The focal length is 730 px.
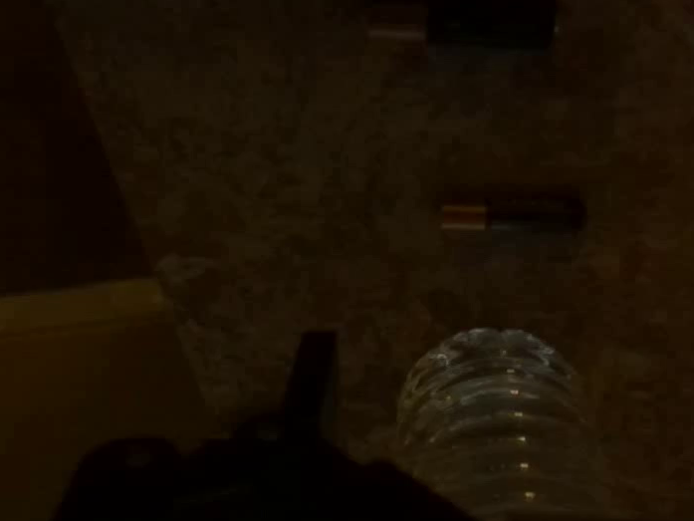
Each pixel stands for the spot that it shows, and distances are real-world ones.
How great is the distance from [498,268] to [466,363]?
0.03 m

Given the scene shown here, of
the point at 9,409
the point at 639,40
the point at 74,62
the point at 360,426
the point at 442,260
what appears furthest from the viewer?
the point at 9,409

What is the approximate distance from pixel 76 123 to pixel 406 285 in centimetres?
66.5

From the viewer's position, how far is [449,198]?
0.22 metres

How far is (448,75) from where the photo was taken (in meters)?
0.20

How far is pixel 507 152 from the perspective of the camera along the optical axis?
0.21 meters

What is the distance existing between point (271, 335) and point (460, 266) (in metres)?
0.07

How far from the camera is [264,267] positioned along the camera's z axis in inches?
9.40

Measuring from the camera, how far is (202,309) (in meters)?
0.25

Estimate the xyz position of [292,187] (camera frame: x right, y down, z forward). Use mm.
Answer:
(-16, -22, 222)

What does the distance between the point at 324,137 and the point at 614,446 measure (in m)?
0.16

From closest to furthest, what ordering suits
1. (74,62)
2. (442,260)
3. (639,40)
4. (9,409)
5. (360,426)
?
(639,40) < (74,62) < (442,260) < (360,426) < (9,409)

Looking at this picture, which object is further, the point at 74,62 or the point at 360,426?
the point at 360,426

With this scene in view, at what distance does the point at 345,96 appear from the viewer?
20.4 centimetres

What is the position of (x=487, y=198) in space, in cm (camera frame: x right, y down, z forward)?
(4.2, -1.9, 21.7)

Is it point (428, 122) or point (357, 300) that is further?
point (357, 300)

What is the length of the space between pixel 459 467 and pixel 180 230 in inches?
4.40

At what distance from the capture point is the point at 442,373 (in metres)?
0.24

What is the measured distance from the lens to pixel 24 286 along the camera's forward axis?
926 millimetres

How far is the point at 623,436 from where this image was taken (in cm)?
26.5

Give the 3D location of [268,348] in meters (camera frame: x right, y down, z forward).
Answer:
(-0.027, 0.031, 0.257)

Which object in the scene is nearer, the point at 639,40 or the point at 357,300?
the point at 639,40

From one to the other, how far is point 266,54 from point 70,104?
66.3 cm
